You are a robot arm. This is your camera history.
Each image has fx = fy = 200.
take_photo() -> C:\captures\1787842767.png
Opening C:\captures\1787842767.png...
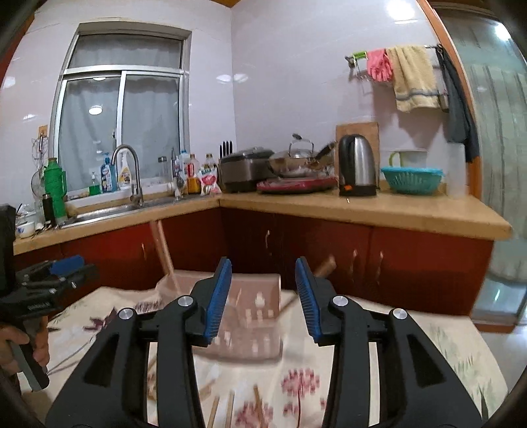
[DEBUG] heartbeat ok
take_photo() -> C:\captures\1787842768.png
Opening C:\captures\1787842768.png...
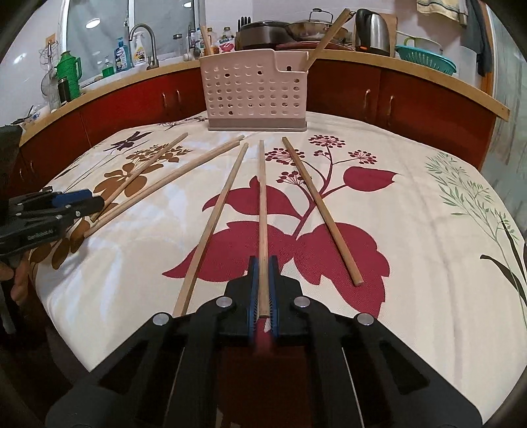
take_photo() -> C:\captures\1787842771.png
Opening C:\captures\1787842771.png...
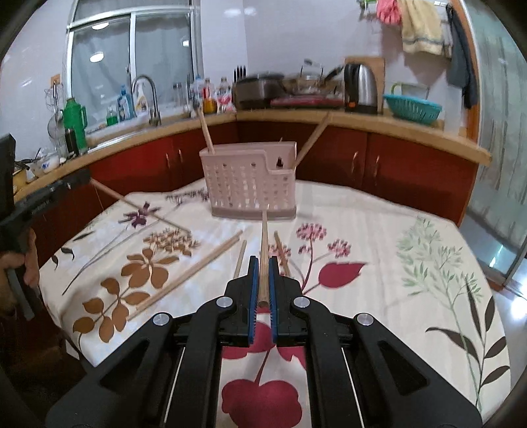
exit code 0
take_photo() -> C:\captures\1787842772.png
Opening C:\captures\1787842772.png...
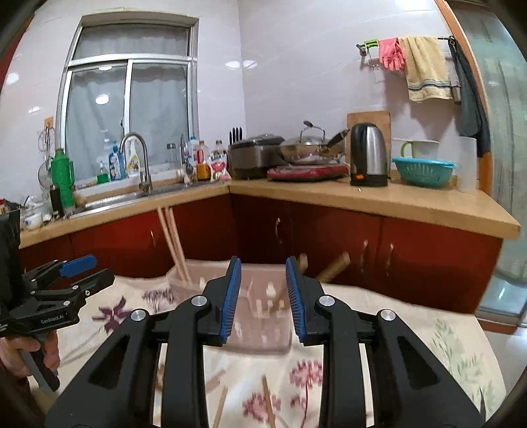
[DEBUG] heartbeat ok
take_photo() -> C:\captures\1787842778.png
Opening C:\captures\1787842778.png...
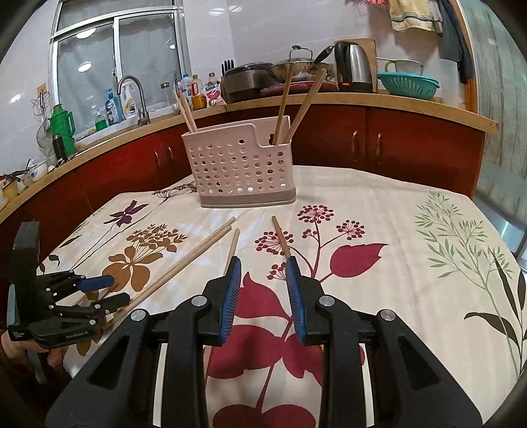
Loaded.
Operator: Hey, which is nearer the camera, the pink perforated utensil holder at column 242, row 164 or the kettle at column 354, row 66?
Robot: pink perforated utensil holder
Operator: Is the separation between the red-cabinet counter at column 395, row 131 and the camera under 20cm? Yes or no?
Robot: no
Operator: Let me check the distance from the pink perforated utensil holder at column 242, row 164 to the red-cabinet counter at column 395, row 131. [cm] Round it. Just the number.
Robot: 46
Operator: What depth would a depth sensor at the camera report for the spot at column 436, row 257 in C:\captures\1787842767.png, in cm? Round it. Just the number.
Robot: 36
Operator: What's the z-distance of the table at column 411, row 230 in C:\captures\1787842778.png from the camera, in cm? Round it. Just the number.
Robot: 24
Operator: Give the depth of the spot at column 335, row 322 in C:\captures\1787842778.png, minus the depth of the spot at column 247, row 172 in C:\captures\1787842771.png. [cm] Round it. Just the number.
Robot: -31
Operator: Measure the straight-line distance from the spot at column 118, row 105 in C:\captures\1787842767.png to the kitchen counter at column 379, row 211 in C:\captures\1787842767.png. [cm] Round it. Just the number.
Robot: 170
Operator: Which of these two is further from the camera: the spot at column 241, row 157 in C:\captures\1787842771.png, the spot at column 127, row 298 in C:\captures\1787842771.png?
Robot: spot at column 241, row 157 in C:\captures\1787842771.png
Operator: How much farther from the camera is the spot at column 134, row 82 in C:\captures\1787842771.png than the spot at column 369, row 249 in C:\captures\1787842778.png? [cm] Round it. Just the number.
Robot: 57
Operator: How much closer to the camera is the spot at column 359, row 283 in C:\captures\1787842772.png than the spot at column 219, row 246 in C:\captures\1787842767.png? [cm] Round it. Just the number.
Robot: 46
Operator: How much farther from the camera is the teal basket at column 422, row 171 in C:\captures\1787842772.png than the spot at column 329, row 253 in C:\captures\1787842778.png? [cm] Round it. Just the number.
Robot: 32
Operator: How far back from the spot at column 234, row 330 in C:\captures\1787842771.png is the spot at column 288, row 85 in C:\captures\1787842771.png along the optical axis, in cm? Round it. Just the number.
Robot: 84
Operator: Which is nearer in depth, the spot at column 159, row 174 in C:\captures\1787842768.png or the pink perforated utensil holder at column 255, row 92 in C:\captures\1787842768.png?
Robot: spot at column 159, row 174 in C:\captures\1787842768.png
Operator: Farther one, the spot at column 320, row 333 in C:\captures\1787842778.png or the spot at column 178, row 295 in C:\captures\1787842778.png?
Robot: spot at column 178, row 295 in C:\captures\1787842778.png
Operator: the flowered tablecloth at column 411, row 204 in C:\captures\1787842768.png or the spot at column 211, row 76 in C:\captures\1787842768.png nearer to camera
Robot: flowered tablecloth at column 411, row 204 in C:\captures\1787842768.png
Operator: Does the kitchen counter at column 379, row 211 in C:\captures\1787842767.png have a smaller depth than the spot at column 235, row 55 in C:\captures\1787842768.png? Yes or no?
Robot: no
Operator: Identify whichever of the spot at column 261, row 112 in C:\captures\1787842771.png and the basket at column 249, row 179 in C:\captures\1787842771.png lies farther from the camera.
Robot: spot at column 261, row 112 in C:\captures\1787842771.png
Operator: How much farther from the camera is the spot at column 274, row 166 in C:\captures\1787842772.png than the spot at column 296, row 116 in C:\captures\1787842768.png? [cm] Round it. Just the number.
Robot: 76
